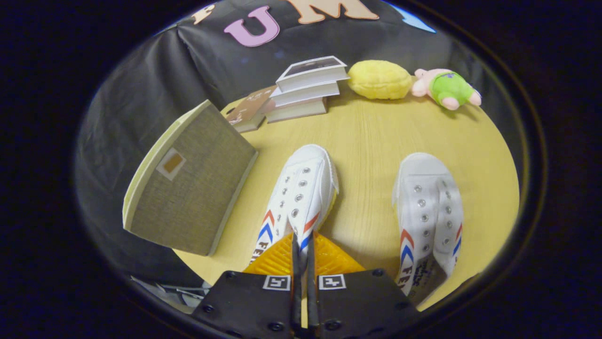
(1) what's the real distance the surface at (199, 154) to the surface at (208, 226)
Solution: 14.8 centimeters
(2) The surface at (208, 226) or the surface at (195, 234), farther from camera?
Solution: the surface at (208, 226)
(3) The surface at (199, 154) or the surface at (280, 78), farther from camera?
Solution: the surface at (280, 78)
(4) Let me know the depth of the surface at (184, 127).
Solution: 16.7 centimeters
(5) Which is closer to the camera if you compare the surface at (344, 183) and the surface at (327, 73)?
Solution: the surface at (344, 183)
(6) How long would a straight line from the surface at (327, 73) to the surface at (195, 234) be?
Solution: 44.4 centimeters
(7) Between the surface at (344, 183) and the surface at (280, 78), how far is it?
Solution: 31.4 centimeters
